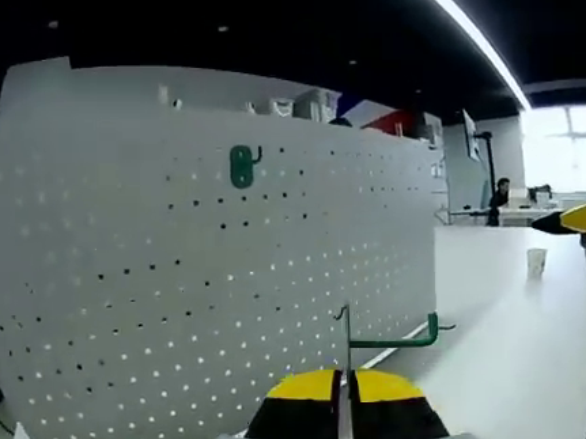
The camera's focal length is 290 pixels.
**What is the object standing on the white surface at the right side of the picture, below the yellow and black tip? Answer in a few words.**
A paper cup

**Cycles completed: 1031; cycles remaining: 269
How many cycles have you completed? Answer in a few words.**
1031 cycles

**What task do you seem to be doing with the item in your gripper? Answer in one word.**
Hanging

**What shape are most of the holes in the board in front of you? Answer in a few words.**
Small and round

**In this image, which is closer: the spot at pixel column 477, row 185 or the spot at pixel column 193, row 196?**
The spot at pixel column 193, row 196.

**How far is the pegboard located at column 193, row 282 from where the picture was taken?**
About 26.4 centimetres.

**distance from camera to the spot at pixel column 220, row 314?**
About 27.9 centimetres.

